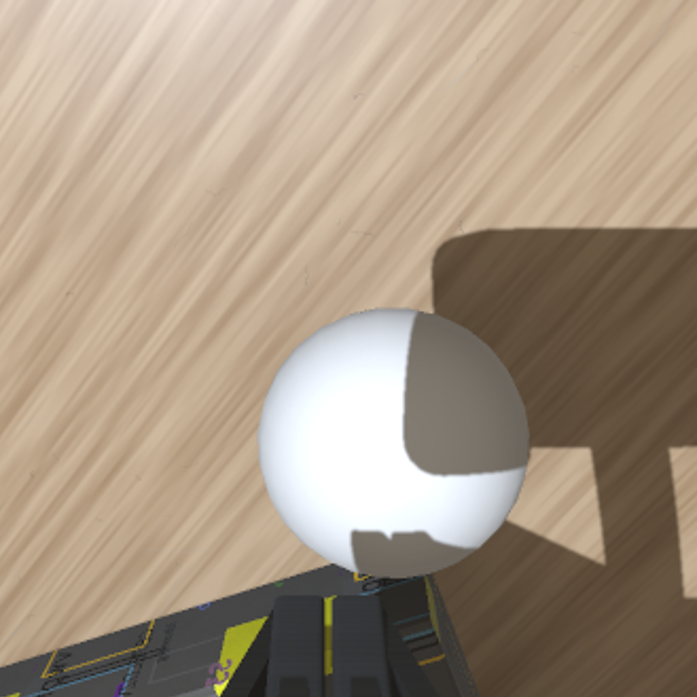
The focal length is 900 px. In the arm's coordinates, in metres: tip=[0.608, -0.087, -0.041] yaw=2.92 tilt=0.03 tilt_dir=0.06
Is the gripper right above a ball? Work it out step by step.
Ball: at (392, 441)
Going straight down, the gripper lands at: (334, 472)
Gap right in the image ≈ 0.011 m
Gap up in the image ≈ 0.007 m
Image right, in the arm's axes = (cos(yaw), sin(yaw)) = (cos(2.92), sin(2.92)) = (-0.976, 0.220)
Image up, in the arm's axes = (-sin(yaw), cos(yaw)) = (-0.220, -0.976)
Move = gap right · image right + gap up · image up = 0.011 · (-0.976, 0.220) + 0.007 · (-0.220, -0.976) = (-0.012, -0.004) m
Target = tip + move = (0.608, -0.087) + (-0.012, -0.004) = (0.596, -0.091) m
Distance to move = √((-0.012)² + (-0.004)²) = 0.013 m
Lined up (within 0.02 m)? 0.013 < 0.02, so yes
